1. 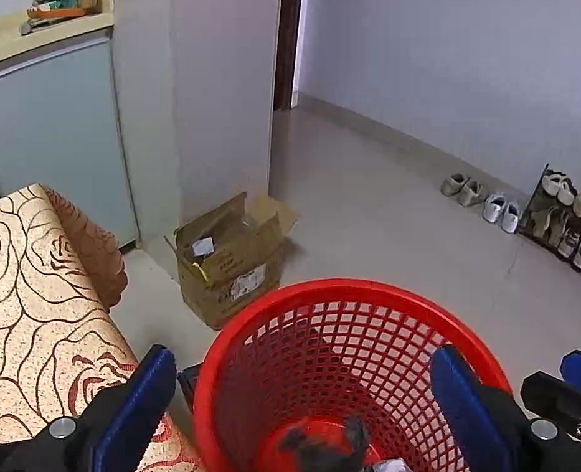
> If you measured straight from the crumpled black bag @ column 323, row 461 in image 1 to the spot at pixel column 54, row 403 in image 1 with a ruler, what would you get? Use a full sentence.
The segment joining the crumpled black bag @ column 323, row 461 in image 1 and the spot at pixel column 54, row 403 in image 1 has a length of 0.7 ft.
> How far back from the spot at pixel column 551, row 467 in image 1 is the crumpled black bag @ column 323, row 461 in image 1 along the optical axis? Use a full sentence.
Relative to the camera, the crumpled black bag @ column 323, row 461 in image 1 is deeper than the spot at pixel column 551, row 467 in image 1 by 0.8 ft.
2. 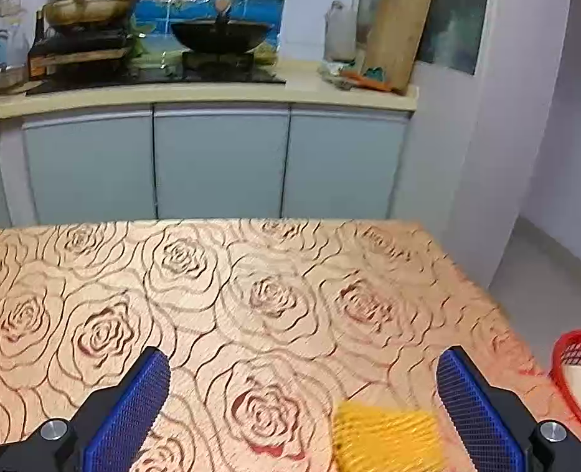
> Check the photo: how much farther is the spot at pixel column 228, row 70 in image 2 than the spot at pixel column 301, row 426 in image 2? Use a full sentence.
Relative to the spot at pixel column 301, row 426 in image 2, the spot at pixel column 228, row 70 in image 2 is further back by 2.8 ft.
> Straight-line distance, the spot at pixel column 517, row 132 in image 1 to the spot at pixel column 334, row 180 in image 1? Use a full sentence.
The distance separating the spot at pixel column 517, row 132 in image 1 and the spot at pixel column 334, row 180 in image 1 is roughly 3.0 ft.
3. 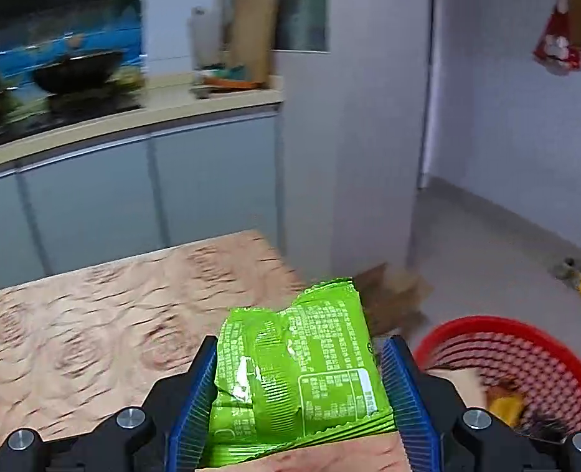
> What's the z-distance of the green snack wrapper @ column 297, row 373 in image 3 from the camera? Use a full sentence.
Looking through the camera, the green snack wrapper @ column 297, row 373 in image 3 is about 0.3 ft away.
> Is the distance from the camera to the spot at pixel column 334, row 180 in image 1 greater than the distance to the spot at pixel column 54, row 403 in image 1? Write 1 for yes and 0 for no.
1
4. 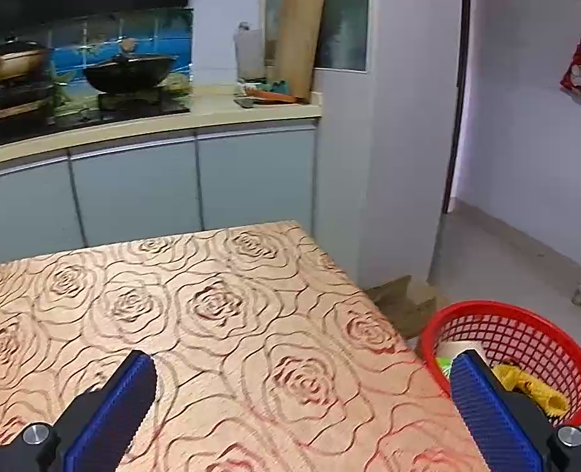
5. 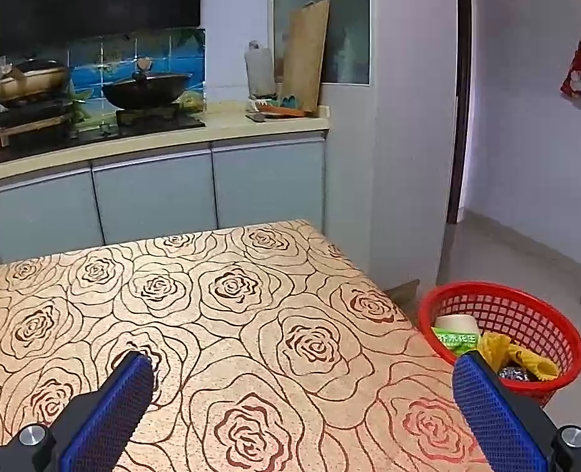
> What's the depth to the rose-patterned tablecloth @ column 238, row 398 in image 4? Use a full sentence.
The depth of the rose-patterned tablecloth @ column 238, row 398 in image 4 is 1.0 ft.
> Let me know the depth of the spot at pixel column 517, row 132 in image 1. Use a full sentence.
The distance between the camera and the spot at pixel column 517, row 132 in image 1 comes out to 4.9 ft.
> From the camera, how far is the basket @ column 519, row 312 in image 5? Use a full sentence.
The basket @ column 519, row 312 in image 5 lies at roughly 1.4 ft from the camera.
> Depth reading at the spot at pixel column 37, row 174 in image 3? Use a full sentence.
The image puts the spot at pixel column 37, row 174 in image 3 at a depth of 2.6 ft.
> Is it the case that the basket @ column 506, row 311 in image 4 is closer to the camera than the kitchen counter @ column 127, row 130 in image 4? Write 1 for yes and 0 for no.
1
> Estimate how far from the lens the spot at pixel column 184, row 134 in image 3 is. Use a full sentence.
The camera is separated from the spot at pixel column 184, row 134 in image 3 by 3.2 ft.
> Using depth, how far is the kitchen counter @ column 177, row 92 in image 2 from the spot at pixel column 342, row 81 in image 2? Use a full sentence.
The estimated distance from the spot at pixel column 342, row 81 in image 2 to the kitchen counter @ column 177, row 92 in image 2 is 1.8 ft.
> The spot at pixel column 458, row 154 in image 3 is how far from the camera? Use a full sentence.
The camera is separated from the spot at pixel column 458, row 154 in image 3 by 7.1 ft.
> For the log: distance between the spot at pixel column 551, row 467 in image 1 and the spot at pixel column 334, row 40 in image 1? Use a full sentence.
distance from the spot at pixel column 551, row 467 in image 1 to the spot at pixel column 334, row 40 in image 1 is roughly 7.4 ft
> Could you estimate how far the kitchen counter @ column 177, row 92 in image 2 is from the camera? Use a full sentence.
The camera depth at the kitchen counter @ column 177, row 92 in image 2 is 2.9 ft.
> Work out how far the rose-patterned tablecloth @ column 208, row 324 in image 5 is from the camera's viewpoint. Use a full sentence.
The depth of the rose-patterned tablecloth @ column 208, row 324 in image 5 is 1.3 ft.
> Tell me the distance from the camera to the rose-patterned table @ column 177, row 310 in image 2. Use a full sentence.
The distance from the camera to the rose-patterned table @ column 177, row 310 in image 2 is 1.2 ft.
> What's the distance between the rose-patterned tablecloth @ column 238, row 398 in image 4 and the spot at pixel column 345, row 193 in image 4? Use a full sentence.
As the crow flies, the rose-patterned tablecloth @ column 238, row 398 in image 4 to the spot at pixel column 345, row 193 in image 4 is 2.9 ft.
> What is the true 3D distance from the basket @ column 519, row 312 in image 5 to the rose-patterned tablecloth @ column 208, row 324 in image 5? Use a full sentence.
The estimated distance from the rose-patterned tablecloth @ column 208, row 324 in image 5 to the basket @ column 519, row 312 in image 5 is 1.3 ft.
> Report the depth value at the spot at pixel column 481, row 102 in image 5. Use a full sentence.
The estimated depth of the spot at pixel column 481, row 102 in image 5 from the camera is 7.0 ft.
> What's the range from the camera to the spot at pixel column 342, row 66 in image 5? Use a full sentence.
Relative to the camera, the spot at pixel column 342, row 66 in image 5 sits at a depth of 3.6 ft.
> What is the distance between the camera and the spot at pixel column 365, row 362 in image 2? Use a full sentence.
The spot at pixel column 365, row 362 in image 2 lies at roughly 1.1 ft from the camera.
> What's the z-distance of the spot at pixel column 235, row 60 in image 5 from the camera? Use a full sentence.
The distance between the lens and the spot at pixel column 235, row 60 in image 5 is 5.1 ft.
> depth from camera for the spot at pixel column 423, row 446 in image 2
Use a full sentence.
The camera is separated from the spot at pixel column 423, row 446 in image 2 by 0.8 ft.
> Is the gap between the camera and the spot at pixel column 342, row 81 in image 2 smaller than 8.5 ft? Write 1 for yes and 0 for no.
1
